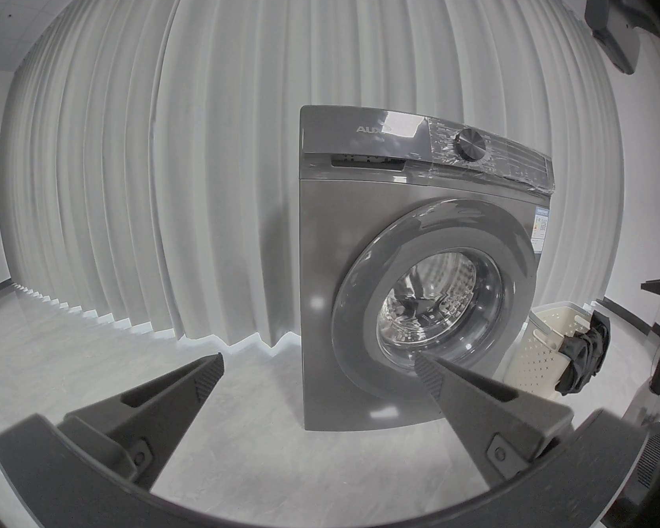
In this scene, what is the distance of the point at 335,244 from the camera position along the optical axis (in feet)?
1.144

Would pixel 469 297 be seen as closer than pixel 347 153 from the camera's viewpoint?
No

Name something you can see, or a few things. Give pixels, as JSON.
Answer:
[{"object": "washing machine", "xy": [417, 267]}]

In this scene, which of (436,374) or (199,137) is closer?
(436,374)

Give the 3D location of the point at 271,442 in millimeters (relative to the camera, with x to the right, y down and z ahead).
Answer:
(-168, 554, 504)

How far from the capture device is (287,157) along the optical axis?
72.1 cm

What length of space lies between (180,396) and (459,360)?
1.861 ft

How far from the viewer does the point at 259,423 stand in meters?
0.562

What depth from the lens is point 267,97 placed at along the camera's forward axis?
1.934ft

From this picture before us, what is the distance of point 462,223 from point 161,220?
38.93 inches

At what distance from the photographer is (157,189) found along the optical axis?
629mm

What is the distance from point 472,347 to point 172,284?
1098mm

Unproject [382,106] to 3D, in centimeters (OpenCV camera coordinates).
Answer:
(21.7, -61.5, 67.3)

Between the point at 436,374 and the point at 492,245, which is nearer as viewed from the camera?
the point at 436,374

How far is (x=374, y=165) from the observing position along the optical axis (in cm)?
30.4

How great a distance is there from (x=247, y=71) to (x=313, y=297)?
0.801 meters

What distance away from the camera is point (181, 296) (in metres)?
0.794

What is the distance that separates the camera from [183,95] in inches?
21.44
